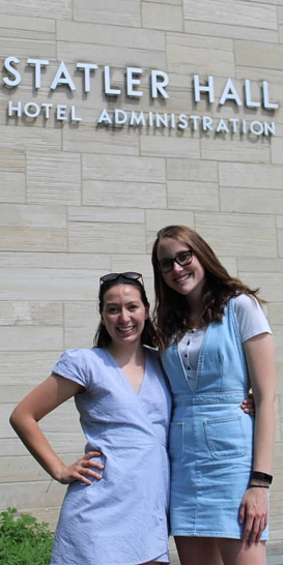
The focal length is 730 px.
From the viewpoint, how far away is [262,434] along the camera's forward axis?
2562 mm

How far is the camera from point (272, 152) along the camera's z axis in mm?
5899

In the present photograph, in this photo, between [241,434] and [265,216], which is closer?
[241,434]

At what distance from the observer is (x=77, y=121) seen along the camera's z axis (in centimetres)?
546

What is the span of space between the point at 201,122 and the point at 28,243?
1.72 meters

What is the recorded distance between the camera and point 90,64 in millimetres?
5558

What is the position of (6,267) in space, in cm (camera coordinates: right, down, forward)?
(-95, -11, 514)

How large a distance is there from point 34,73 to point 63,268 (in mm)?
1493

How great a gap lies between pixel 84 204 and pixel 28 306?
87 cm

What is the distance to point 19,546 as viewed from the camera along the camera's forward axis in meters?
4.03

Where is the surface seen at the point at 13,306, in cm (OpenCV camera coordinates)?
(-90, 17, 511)

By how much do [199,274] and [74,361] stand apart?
583 mm

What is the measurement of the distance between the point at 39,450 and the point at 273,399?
2.82ft

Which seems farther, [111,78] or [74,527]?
[111,78]

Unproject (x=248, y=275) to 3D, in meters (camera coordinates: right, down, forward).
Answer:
(0.83, -0.05, 5.63)

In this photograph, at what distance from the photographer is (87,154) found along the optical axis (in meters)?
5.45

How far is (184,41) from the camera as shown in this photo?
19.1 ft

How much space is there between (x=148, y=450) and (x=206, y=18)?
4348mm

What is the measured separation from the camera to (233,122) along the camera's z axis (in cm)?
583

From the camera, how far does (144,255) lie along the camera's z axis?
5.44 meters

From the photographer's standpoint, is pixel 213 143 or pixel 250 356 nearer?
pixel 250 356
